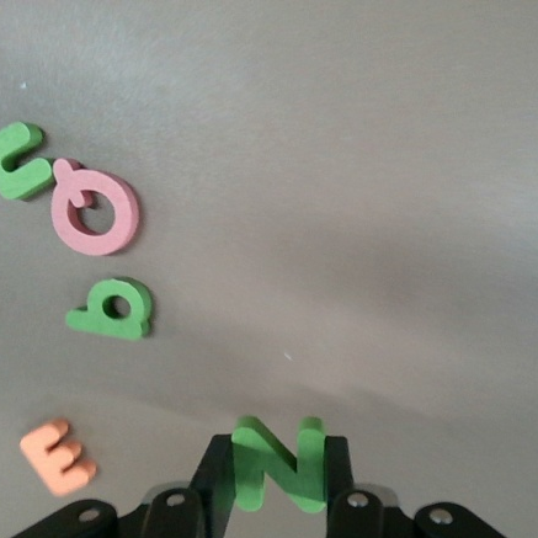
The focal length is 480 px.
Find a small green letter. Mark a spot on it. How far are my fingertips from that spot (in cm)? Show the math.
Where the fingertips would meet: pixel (278, 481), depth ≈ 16.4 cm
Small green letter: pixel (100, 319), depth ≈ 19.4 cm
Forward = object depth - fingertip depth = 19.4 - 16.4 = 3.0 cm
Right of the fingertips ≈ -7.4 cm
Down from the fingertips ≈ -5.5 cm
Straight-line distance = sqrt(forward^2 + right^2 + down^2) = sqrt(3.0^2 + (-7.4)^2 + (-5.5)^2) = 9.7 cm
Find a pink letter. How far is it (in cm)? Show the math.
Pixel: (75, 184)
Edges: (52, 207), (138, 207)
Span in pixels = 138 - 52 = 86 px
Physical span ≈ 3.3 cm
Distance = focal length * physical span / span in pixels = 480 * 3.3 / 86 = 18.4 cm
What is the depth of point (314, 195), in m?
0.18
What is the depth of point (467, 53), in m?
0.17
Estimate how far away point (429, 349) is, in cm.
19.9
